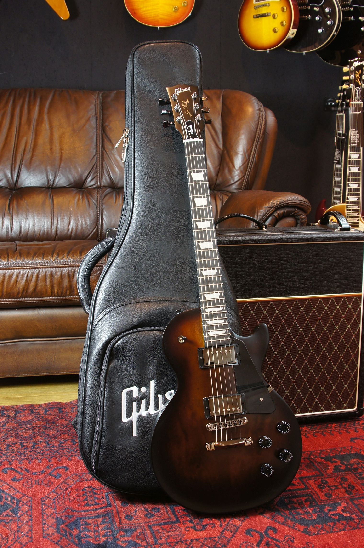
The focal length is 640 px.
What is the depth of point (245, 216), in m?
1.863
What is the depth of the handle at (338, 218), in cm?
197.1
